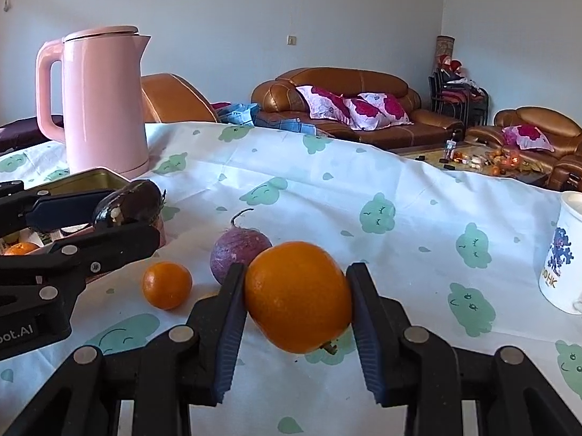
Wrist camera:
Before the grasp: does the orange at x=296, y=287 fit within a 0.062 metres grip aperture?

yes

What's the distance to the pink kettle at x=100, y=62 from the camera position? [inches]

Maybe 14.6 inches.

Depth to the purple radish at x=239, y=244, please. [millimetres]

Around 237 millimetres.

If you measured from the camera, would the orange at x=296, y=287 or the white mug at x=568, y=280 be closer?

Going with the orange.

